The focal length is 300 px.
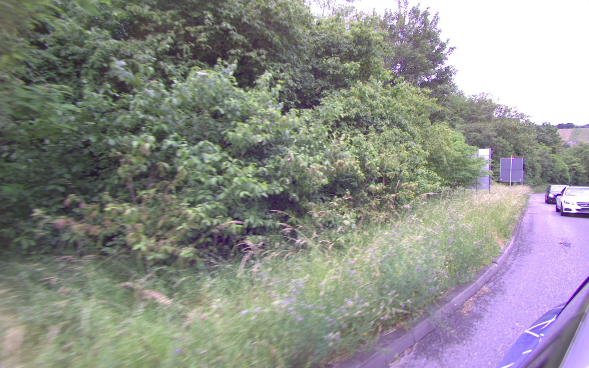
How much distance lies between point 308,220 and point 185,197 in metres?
2.29

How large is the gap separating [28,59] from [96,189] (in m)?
2.21

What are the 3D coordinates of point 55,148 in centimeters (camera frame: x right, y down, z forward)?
(-382, -50, 496)

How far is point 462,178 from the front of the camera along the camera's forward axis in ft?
51.1

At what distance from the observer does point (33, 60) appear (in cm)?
253

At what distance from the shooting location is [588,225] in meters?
10.8

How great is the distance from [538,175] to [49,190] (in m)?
82.3

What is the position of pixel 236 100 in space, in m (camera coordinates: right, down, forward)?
(-0.68, -0.97, 3.82)

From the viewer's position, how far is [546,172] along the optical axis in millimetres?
72346

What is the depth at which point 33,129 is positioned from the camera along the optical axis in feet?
12.4

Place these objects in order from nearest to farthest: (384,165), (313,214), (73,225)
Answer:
1. (73,225)
2. (313,214)
3. (384,165)

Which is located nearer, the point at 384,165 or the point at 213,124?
the point at 213,124

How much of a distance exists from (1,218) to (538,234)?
471 inches

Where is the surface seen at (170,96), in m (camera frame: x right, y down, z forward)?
(-1.41, -0.95, 3.57)

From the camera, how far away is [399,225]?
24.4ft

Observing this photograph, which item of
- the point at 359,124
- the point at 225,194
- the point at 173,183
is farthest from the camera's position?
the point at 359,124

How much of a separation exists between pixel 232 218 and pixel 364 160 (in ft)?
9.78

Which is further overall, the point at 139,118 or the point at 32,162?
the point at 32,162

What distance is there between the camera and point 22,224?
12.2 feet

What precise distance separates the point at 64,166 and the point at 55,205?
55cm

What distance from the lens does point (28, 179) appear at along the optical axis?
170 inches

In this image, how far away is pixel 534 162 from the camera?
64.6 metres
